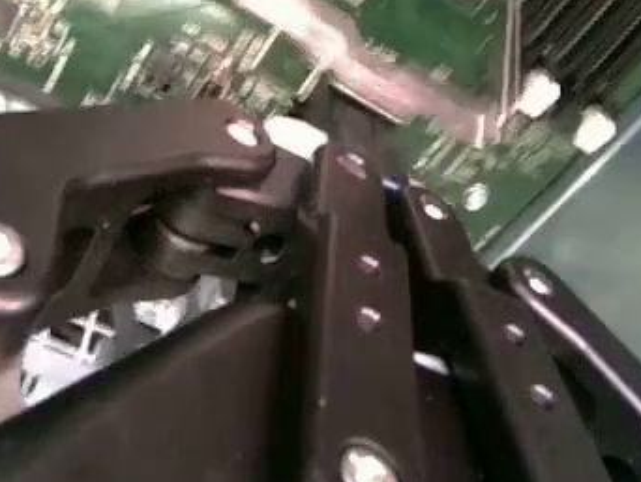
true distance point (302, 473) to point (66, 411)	0.8 inches
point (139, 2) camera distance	7.4 inches
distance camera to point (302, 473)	2.4 inches
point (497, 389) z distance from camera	3.4 inches
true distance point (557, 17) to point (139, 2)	4.3 inches
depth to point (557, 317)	4.6 inches
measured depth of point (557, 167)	8.9 inches
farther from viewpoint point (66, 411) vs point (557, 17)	Point (557, 17)
